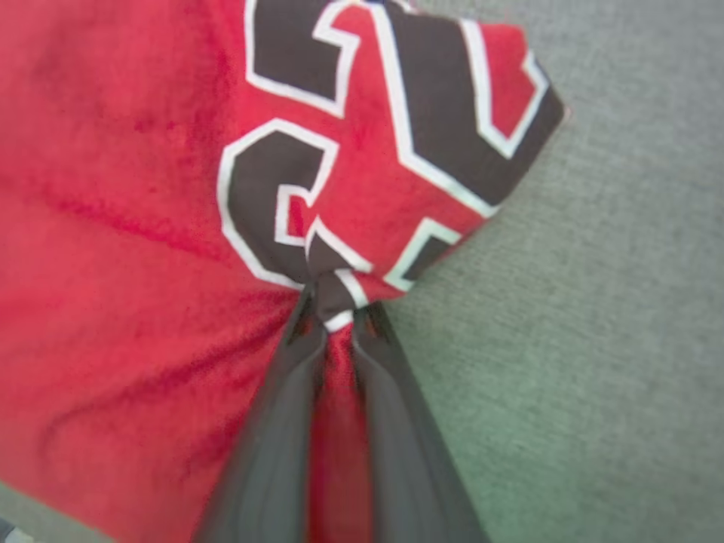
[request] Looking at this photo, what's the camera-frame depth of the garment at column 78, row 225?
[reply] Looks like 3.9 in.
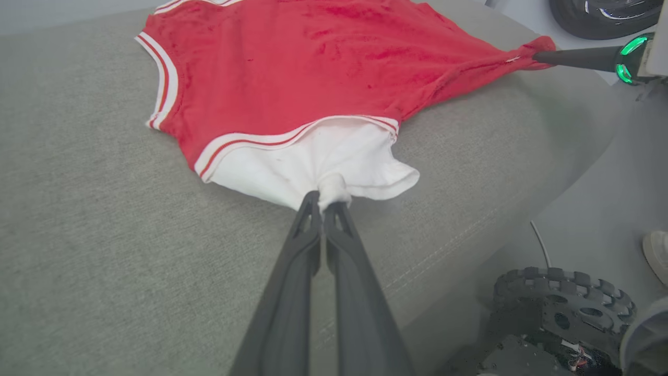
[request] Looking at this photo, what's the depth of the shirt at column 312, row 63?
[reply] Looks like 11.3 in.
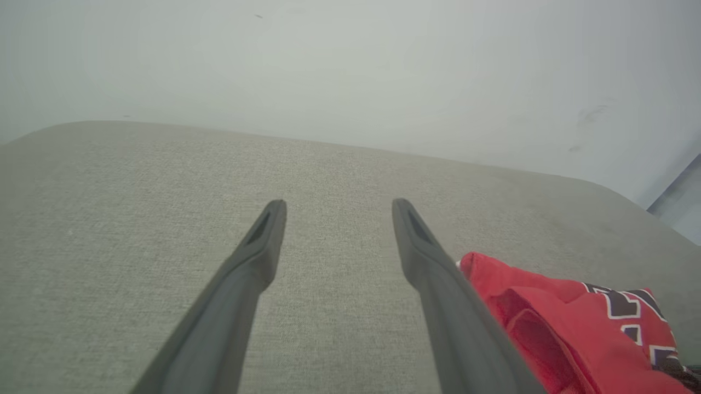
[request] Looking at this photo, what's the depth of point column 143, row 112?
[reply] Looks like 21.8 in.
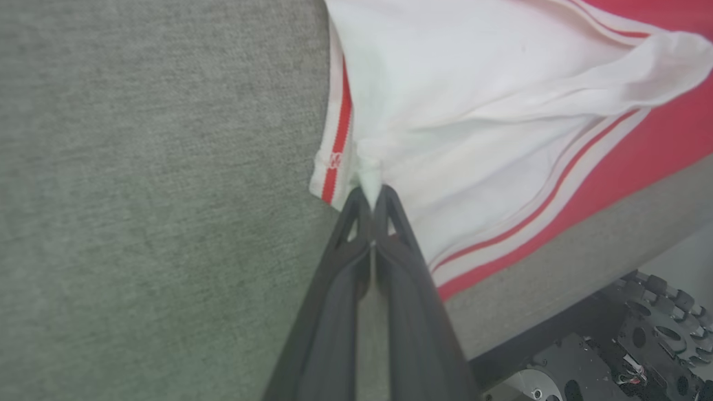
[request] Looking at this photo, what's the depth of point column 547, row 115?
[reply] Looks like 4.9 in.
